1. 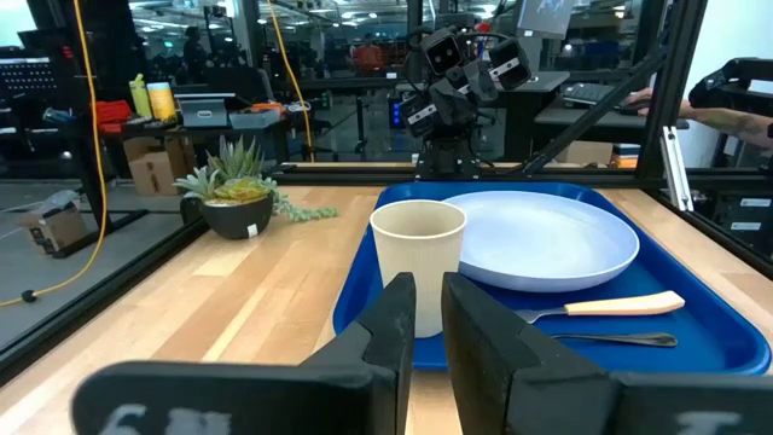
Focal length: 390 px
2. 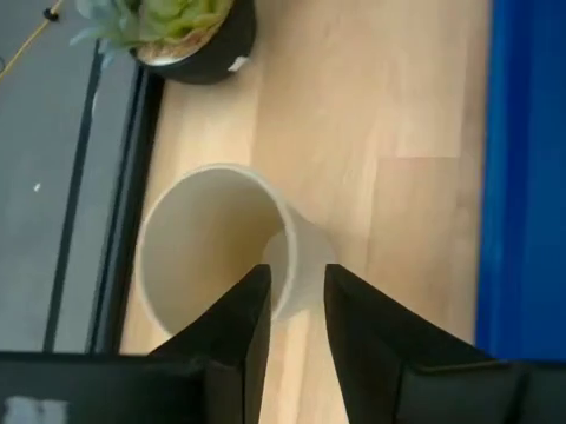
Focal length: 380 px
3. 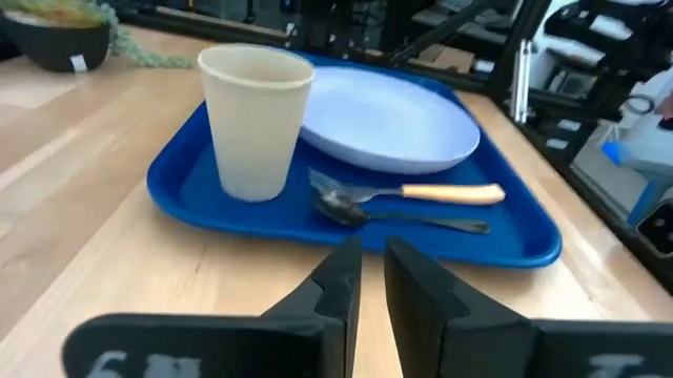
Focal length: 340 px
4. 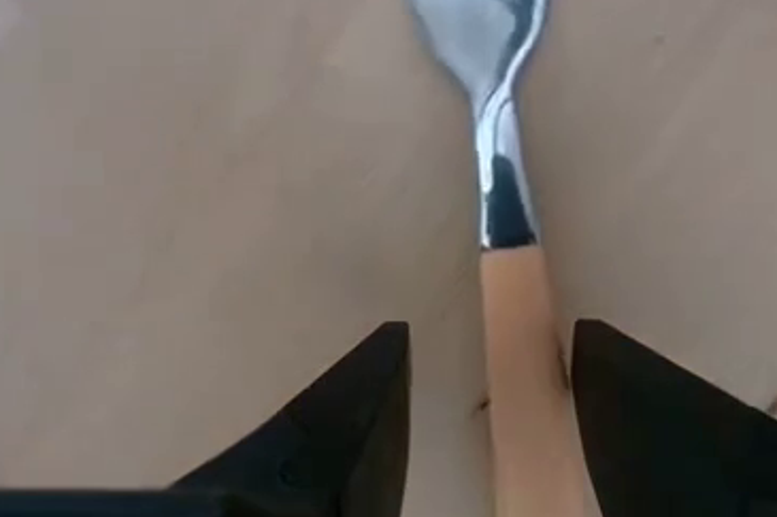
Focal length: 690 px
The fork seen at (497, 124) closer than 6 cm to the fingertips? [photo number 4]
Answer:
Yes
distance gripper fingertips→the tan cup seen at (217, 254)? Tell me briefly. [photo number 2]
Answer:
10.3 cm from the fingertips.
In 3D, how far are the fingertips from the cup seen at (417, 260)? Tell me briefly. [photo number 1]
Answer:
Approximately 20.5 cm.
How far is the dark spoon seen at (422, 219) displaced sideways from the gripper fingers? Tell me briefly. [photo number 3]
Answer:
Around 6.5 cm right.
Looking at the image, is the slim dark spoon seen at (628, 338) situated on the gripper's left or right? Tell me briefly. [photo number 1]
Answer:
Going by the photo, right.
